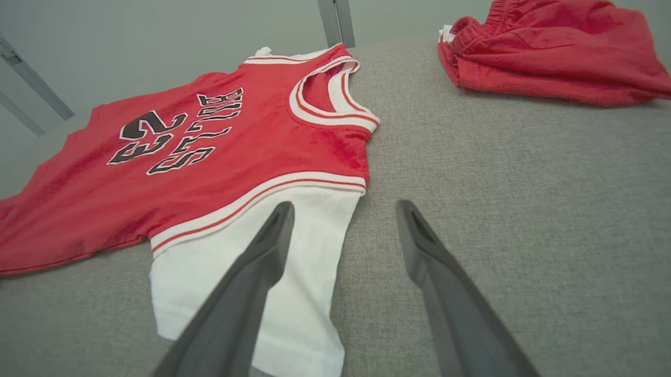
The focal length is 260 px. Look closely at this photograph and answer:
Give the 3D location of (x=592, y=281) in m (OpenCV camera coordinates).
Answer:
(0.120, 0.035, 0.116)

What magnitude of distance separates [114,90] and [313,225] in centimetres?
88.9

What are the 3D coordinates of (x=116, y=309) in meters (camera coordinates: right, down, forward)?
(-0.140, 0.064, 0.158)

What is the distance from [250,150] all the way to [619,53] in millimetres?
282

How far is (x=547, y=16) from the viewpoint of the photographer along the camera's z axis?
22.0cm

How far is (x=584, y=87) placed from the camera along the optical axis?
17.8 cm

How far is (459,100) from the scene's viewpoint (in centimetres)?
21.1

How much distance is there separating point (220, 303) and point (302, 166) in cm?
12.3

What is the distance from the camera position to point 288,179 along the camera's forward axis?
0.165m

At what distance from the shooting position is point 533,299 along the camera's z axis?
0.117 meters

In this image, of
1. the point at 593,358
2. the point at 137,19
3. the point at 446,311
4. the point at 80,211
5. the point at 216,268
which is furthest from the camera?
the point at 137,19

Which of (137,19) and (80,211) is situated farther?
(137,19)

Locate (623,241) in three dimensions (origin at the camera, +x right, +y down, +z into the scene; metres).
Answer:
(0.145, 0.017, 0.123)

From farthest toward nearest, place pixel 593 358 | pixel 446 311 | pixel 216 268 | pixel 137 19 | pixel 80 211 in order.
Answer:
pixel 137 19, pixel 80 211, pixel 216 268, pixel 593 358, pixel 446 311

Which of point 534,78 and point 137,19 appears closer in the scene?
point 534,78

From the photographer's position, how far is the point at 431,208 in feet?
0.507

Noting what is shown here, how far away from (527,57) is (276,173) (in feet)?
0.680

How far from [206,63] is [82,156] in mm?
488

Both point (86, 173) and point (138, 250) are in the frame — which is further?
point (86, 173)

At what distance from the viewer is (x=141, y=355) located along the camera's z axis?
140 mm

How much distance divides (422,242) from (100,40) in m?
0.905

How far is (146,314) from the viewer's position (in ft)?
0.496

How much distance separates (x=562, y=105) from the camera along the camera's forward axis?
18.6cm
